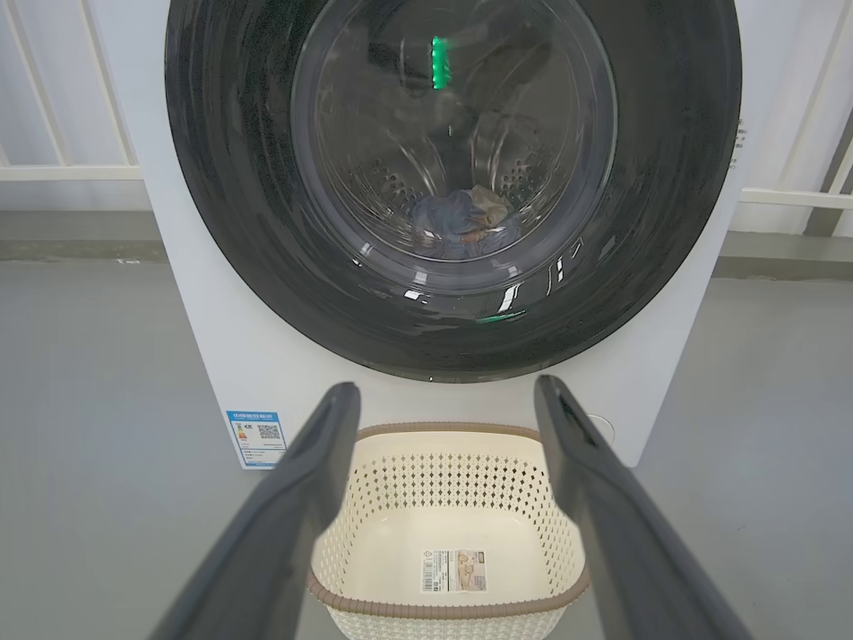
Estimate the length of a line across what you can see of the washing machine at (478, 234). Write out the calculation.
Actual span ≈ 56.6 cm
Edge pixels: (161, 234), (724, 234)
Span in the image = 724 - 161 = 563 px
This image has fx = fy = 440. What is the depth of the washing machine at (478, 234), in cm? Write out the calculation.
Depth = focal length * actual span / span in the image = 440 * 56.6 / 563 = 44.2 cm
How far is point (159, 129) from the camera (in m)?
0.368
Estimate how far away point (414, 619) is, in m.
0.349
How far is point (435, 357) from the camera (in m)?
0.466
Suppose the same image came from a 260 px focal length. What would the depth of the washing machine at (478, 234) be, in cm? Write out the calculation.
Depth = focal length * actual span / span in the image = 260 * 56.6 / 563 = 26.1 cm
